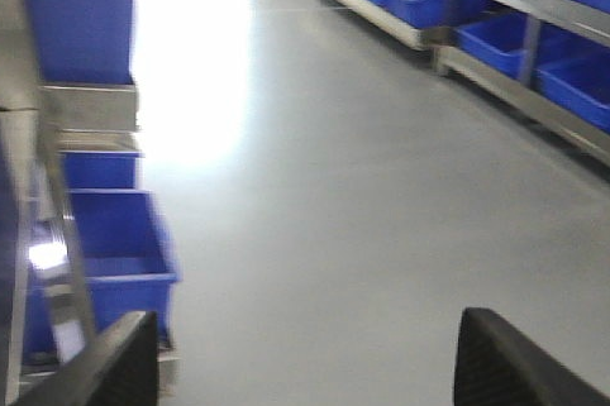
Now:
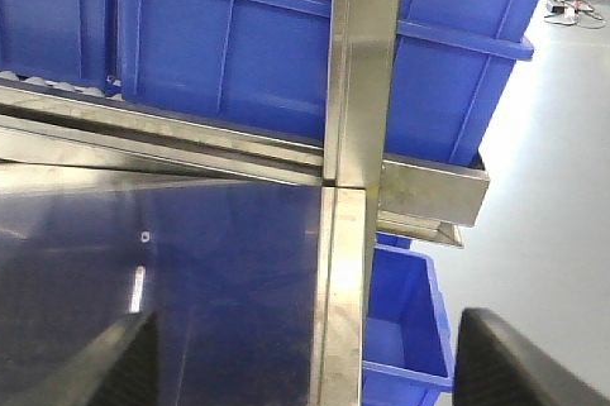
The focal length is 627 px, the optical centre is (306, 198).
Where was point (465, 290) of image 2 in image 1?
[206, 228]
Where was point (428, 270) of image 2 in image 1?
[147, 201]
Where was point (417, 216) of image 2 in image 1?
[95, 131]
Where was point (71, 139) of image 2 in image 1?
out of view
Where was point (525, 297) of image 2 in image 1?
[256, 221]
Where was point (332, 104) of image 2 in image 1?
out of view
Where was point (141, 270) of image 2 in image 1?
out of view
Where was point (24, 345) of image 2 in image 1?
out of view
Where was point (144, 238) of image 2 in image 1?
out of view
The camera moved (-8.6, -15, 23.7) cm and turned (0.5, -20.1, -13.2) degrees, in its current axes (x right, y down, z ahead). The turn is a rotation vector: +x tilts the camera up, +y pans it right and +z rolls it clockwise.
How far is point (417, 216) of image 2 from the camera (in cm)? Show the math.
Match in image 1: (95, 131)
Lens distortion: small
Corrected for the turn = (95, 131) rotated by (-0.5, 20.1, 13.2) degrees = (340, 120)
Disparity in y = 120 - 216 = -96 px
Pixels from centre = 120 - 198 = -78 px
Depth = (focal length * move down - pixels from centre * move ahead) / disparity = (627 * (-15) - (-78) * 23.7) / (-96) = (-9405 - (-1848.6)) / (-96) = -7556.4 / (-96) = 78.7 cm
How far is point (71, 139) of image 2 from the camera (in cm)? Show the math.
Match in image 1: out of view, so can't triangulate
Estimated depth ~ 70.5 cm
